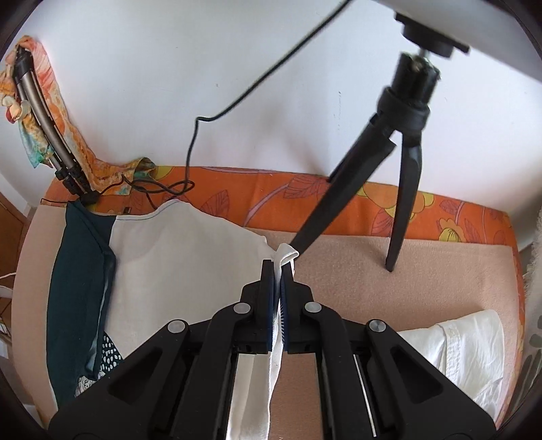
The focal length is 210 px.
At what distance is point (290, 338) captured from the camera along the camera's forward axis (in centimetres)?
6.6

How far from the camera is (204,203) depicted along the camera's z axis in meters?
0.249

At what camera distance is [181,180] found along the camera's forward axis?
0.880 feet

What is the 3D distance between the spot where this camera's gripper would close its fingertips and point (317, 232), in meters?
0.053

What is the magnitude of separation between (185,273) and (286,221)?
12.6 cm

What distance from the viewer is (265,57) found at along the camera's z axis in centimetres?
13.5

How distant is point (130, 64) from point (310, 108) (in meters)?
0.193

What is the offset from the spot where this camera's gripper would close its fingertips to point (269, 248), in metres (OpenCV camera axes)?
(-0.004, -0.002, 0.085)

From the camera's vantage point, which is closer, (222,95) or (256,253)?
(222,95)

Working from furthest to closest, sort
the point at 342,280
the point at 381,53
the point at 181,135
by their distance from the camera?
the point at 181,135 → the point at 342,280 → the point at 381,53

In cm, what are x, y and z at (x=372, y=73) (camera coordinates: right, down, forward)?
(8.3, -11.9, 13.0)

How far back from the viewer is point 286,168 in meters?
0.259

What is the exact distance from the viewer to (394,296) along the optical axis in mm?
186

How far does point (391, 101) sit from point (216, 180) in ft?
0.743

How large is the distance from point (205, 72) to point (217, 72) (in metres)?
0.012

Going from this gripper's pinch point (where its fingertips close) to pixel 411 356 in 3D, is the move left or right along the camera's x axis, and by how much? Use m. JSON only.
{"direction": "right", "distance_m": 0.045}

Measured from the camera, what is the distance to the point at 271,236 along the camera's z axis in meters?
0.225

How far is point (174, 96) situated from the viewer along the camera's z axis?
0.569 ft

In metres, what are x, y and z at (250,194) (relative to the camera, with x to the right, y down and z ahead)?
(-0.027, -0.026, 0.254)

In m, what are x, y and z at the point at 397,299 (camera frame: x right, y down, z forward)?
(0.136, 0.092, 0.183)

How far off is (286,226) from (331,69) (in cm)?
16.8

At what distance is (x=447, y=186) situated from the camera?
0.229m

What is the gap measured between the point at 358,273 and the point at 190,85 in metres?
0.257

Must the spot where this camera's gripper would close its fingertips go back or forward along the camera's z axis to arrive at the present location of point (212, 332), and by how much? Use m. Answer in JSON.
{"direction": "back", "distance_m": 0.067}

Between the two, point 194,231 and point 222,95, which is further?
point 194,231

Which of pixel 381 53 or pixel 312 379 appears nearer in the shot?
pixel 381 53

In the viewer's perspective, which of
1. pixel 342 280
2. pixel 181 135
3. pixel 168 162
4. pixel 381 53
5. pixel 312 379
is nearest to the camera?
pixel 381 53
